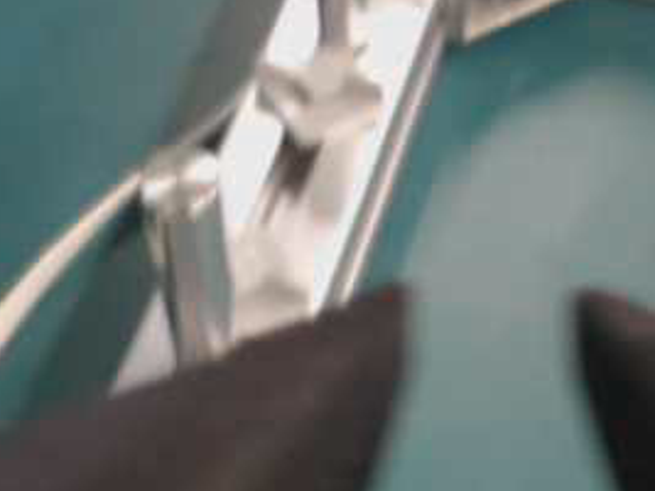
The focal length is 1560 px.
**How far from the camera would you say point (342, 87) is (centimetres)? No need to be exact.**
~31 centimetres

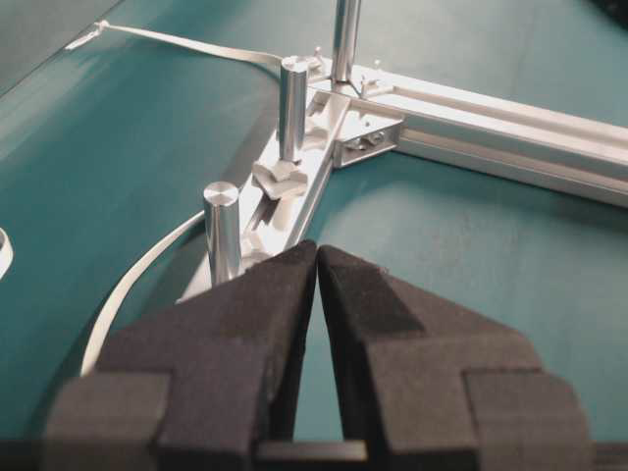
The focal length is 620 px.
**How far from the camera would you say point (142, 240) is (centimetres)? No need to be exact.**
~30 centimetres

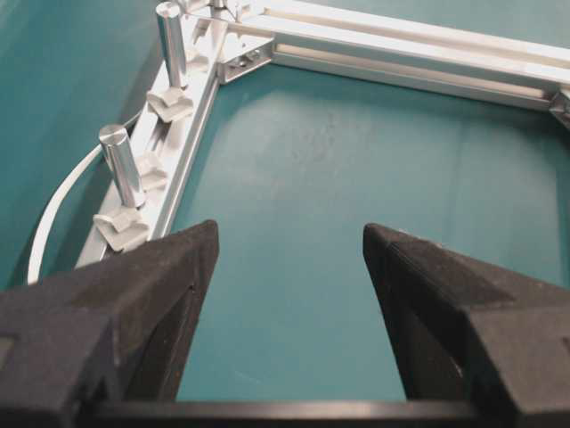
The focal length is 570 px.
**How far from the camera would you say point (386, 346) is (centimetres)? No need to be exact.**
~28 centimetres

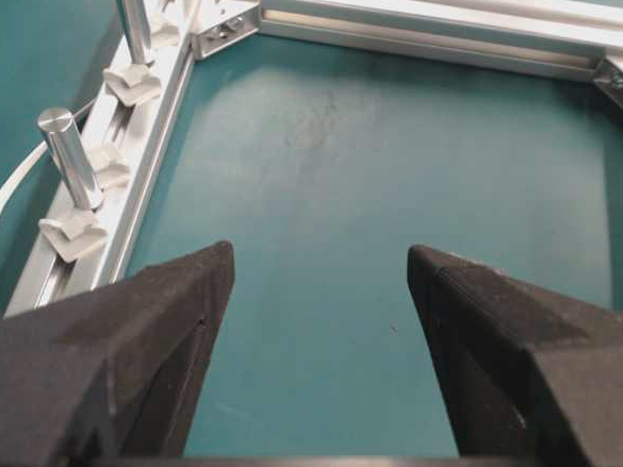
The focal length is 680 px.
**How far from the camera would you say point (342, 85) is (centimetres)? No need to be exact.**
~36 centimetres

